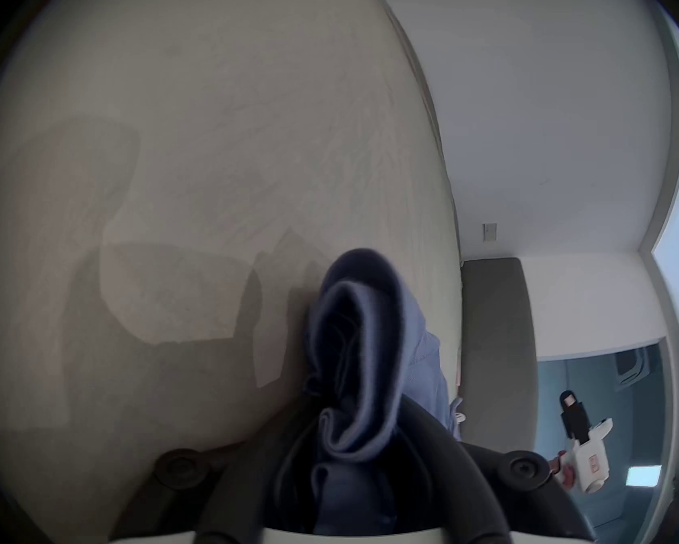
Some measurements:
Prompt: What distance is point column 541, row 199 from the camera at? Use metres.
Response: 1.049m

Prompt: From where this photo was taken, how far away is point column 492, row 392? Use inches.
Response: 38.4in

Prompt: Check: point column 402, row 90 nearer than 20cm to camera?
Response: Nope

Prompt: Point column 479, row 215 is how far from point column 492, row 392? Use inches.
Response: 45.0in

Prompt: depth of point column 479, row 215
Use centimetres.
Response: 134.9cm

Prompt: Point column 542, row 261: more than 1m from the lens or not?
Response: Yep

